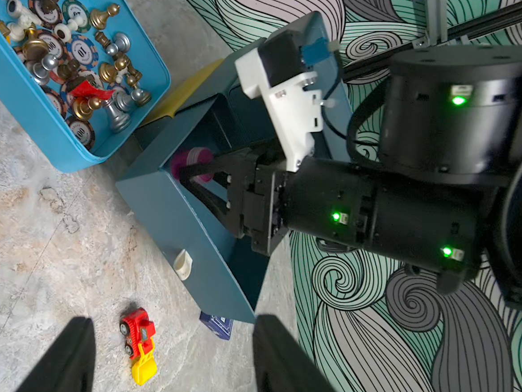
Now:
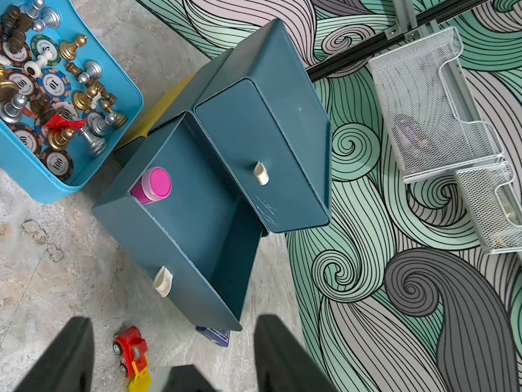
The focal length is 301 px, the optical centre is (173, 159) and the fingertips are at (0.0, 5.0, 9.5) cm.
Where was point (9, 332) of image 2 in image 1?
[20, 298]
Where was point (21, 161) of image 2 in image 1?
[47, 124]
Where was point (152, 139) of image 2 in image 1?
[181, 119]
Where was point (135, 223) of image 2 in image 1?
[163, 201]
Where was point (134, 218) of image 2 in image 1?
[163, 195]
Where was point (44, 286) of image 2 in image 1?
[58, 257]
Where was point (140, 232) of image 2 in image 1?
[166, 211]
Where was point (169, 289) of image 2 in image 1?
[189, 273]
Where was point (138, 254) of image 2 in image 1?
[158, 234]
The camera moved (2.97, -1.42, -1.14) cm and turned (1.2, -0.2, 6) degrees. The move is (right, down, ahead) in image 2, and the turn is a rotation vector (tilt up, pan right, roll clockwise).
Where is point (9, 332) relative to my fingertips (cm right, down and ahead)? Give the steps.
Same point in image 1: (20, 298)
Lens distortion: small
Corrected for the turn = (20, 298) rotated by (-1.2, 0.2, -6) degrees = (36, 321)
Parallax in x = 36 − 9 = 27 px
Pixels from centre = 36 − 173 = -137 px
Depth = (focal length × move right − pixels from centre × move ahead) ÷ parallax = (301 × 2.97 − (-137) × (-1.14)) ÷ 27 = (893.97 − 156.18) ÷ 27 = 737.79 ÷ 27 = 27.3 cm
Right of the camera ≈ -15.0 cm
Down from the camera ≈ 14.7 cm
From the fingertips = (right, down, depth) − fingertips = (-15.0, 14.7, 27.3) − (0.0, 5.0, 9.5) = (-15.0, 9.7, 17.8) cm
Between the fingers? no
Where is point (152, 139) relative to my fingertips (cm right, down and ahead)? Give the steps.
Same point in image 1: (181, 119)
Lens distortion: small
Corrected for the turn = (181, 119) rotated by (-1.2, 0.2, -6) degrees = (178, 125)
Parallax in x = 178 − 152 = 26 px
Pixels from centre = 178 − 173 = 5 px
Depth = (focal length × move right − pixels from centre × move ahead) ÷ parallax = (301 × 2.97 − 5 × (-1.14)) ÷ 26 = (893.97 − (-5.7)) ÷ 26 = 899.67 ÷ 26 = 34.6 cm
Right of the camera = (x − centre x) × depth ÷ focal length = (152 − 173) × 34.6 ÷ 301 = -2.4 cm
Down from the camera = (y − centre y) × depth ÷ focal length = (139 − 159) × 34.6 ÷ 301 = -2.3 cm
From the fingertips = (right, down, depth) − fingertips = (-2.4, -2.3, 34.6) − (0.0, 5.0, 9.5) = (-2.4, -7.3, 25.1) cm
Between the fingers? no
